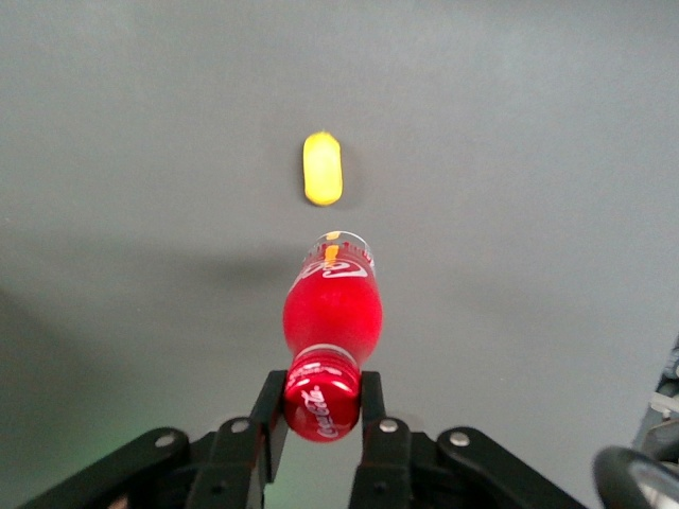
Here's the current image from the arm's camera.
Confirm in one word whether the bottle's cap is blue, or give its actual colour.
Red
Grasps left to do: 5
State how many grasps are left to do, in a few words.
5 grasps
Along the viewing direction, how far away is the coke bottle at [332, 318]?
17.3 centimeters
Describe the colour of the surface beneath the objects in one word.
Gray
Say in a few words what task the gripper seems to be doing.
Picking up or placing a bottle
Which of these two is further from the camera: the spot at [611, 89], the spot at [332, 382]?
the spot at [611, 89]
